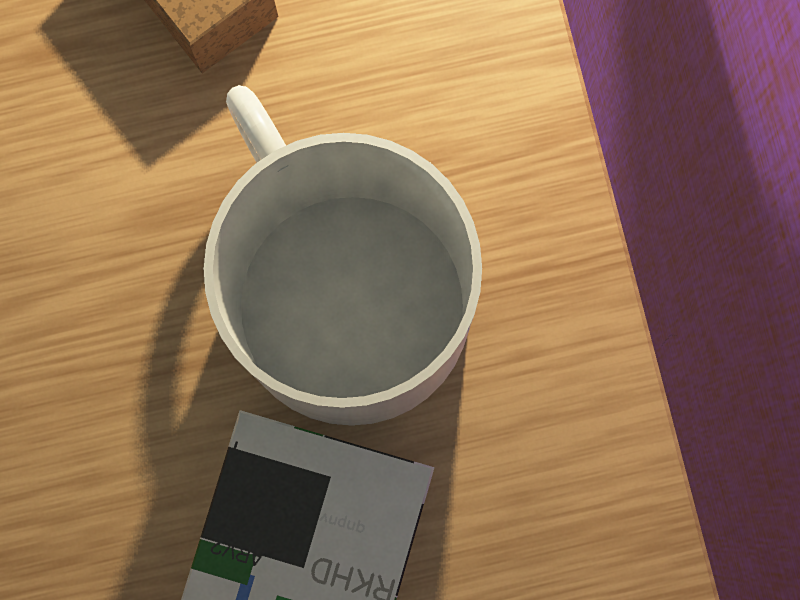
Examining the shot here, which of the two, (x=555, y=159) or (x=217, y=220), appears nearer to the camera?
(x=217, y=220)

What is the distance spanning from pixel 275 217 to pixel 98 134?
0.083m

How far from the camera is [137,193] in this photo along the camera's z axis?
0.586 m

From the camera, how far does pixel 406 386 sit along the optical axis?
485 mm

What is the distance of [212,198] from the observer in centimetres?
58.6

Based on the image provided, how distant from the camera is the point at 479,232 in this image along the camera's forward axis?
58.3 cm

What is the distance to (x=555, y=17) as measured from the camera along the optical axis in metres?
0.596

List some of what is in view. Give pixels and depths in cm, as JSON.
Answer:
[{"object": "mug", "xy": [341, 271], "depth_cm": 57.7}]

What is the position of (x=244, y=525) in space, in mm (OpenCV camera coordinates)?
(-56, 81, 539)

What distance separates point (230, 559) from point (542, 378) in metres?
0.136

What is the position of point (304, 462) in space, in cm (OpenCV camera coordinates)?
(-3.4, 5.9, 54.2)

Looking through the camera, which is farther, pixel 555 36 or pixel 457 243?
pixel 555 36

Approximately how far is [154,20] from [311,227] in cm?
10.6

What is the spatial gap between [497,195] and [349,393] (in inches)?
3.80

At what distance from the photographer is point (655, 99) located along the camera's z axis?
0.760 m

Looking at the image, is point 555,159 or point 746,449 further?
point 746,449

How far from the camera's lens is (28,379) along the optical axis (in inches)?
22.65

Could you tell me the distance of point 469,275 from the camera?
0.514 m
